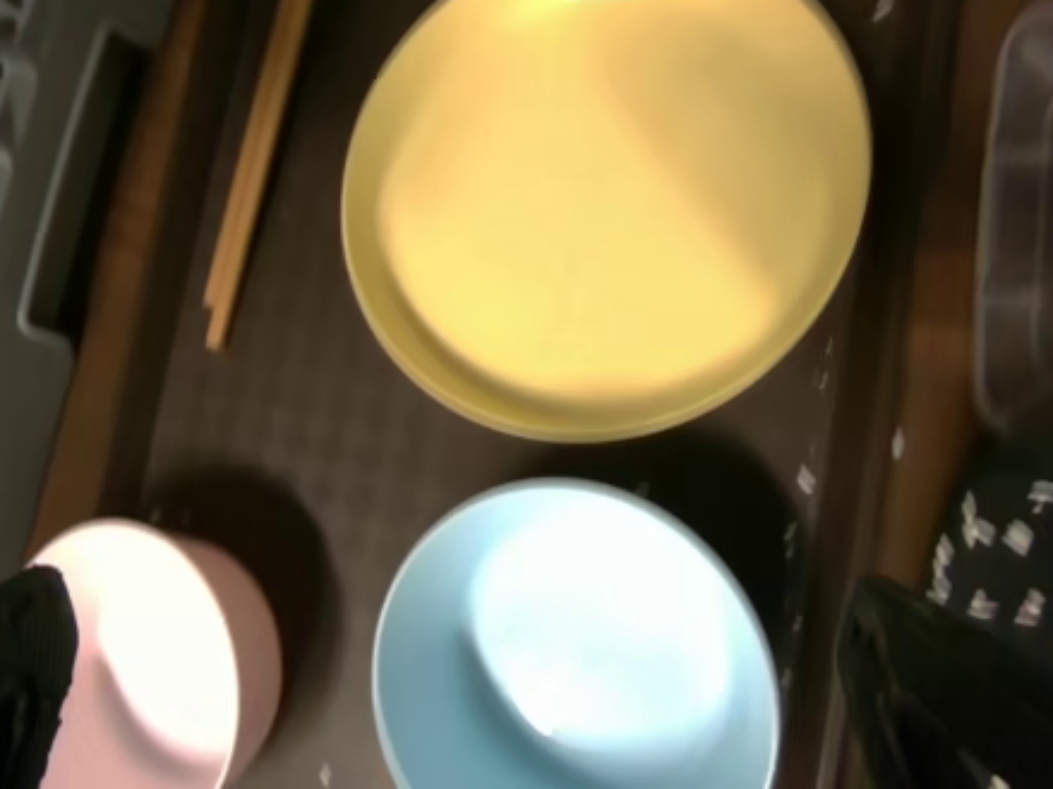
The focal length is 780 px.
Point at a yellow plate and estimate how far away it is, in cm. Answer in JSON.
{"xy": [605, 193], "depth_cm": 28.7}
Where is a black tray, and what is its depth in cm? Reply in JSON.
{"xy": [313, 461], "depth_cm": 32.0}
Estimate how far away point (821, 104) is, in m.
0.25
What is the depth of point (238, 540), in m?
0.33
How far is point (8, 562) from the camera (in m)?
0.37
